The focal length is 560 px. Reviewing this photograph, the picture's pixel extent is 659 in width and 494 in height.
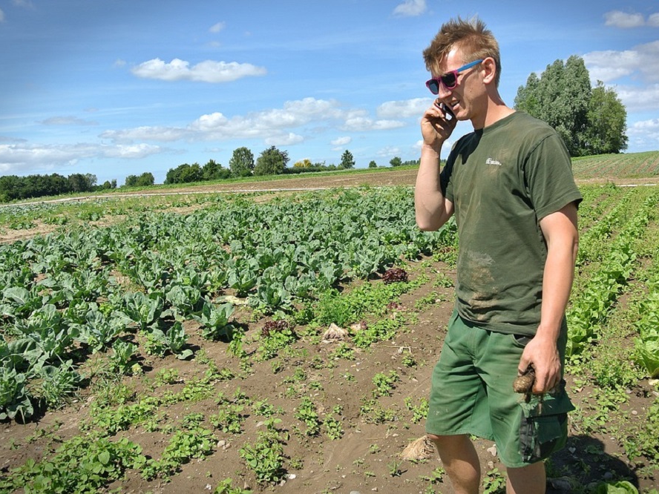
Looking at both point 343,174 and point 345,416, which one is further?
point 343,174

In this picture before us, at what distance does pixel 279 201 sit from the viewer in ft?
68.3

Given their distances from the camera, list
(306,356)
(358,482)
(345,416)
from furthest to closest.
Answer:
(306,356), (345,416), (358,482)

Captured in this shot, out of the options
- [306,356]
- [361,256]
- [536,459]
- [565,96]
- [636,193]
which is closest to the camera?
[536,459]

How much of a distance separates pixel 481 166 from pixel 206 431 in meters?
3.03

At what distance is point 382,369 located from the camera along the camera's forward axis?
17.7 feet

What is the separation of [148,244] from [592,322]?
29.2ft

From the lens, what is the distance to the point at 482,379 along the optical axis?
260 cm

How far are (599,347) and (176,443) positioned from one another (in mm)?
4125

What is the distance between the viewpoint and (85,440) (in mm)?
4351

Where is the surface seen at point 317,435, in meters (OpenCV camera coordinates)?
(-0.10, 1.49, 4.44)

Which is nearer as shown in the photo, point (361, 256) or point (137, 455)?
point (137, 455)

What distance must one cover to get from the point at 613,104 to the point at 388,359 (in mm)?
86029

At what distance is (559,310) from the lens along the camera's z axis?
219 centimetres

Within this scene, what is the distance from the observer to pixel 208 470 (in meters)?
3.97

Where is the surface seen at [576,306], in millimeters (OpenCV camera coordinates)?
(2830, 685, 6341)

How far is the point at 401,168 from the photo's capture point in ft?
173

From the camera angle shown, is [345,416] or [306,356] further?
[306,356]

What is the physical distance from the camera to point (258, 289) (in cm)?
708

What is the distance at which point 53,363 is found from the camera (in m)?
5.86

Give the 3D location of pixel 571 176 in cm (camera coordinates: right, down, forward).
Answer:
(98, -28, 224)

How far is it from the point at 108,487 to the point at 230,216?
10876 millimetres

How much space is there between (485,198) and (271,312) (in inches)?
192
